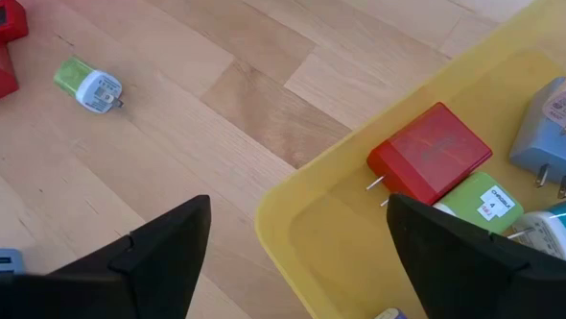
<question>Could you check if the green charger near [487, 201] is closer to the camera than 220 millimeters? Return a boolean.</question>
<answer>True</answer>
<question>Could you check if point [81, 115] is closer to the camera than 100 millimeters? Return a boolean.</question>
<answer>False</answer>
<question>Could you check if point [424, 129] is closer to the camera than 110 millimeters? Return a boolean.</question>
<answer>False</answer>
